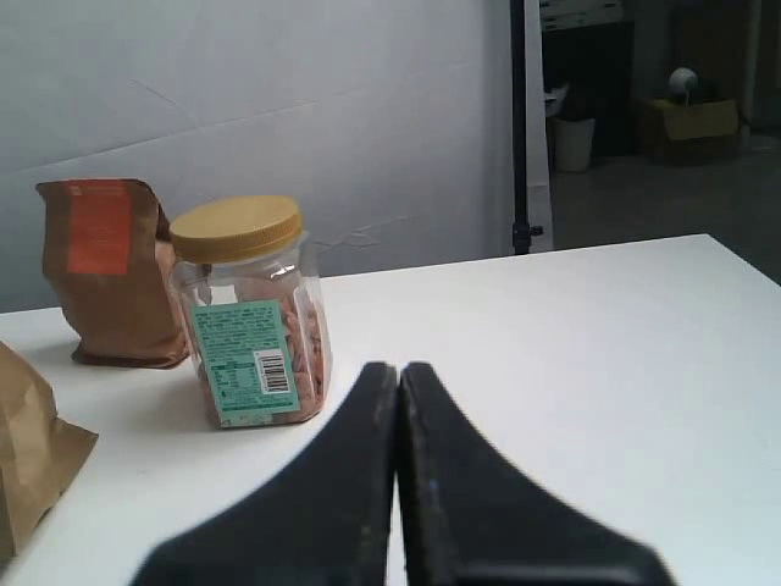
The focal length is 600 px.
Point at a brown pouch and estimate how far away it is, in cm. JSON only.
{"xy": [110, 256], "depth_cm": 55.6}
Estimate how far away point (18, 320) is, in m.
0.71
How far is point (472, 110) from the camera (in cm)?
90.8
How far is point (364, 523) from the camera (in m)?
0.06
